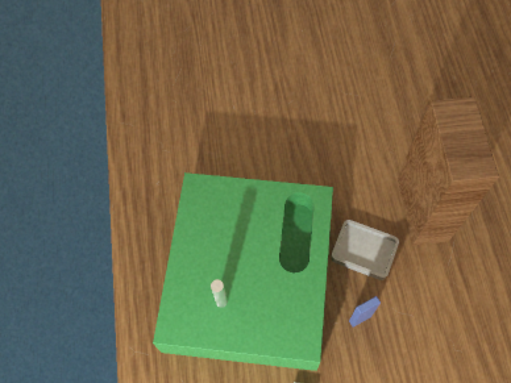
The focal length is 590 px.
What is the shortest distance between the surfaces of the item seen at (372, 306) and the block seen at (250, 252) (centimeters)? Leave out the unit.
3.2
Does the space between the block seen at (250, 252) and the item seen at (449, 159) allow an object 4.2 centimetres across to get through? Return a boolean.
True
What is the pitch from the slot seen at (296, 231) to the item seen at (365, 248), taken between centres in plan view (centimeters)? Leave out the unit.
8.3
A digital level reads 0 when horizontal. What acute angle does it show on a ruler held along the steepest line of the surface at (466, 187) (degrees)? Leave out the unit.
90
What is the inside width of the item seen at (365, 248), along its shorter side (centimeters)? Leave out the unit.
4.7
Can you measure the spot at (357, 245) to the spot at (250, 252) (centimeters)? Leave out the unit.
13.9
